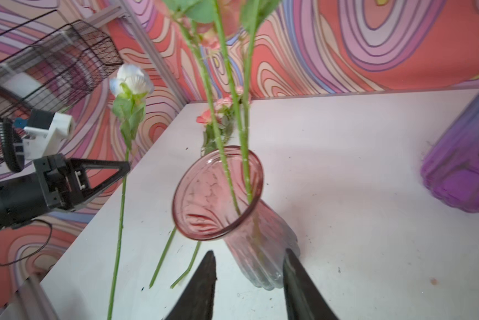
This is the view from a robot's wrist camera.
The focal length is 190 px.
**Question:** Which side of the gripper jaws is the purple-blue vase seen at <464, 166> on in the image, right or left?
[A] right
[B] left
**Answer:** A

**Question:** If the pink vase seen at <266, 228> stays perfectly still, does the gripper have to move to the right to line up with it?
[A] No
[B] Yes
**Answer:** B

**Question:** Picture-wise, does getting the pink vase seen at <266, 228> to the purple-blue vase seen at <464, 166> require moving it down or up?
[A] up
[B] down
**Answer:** A

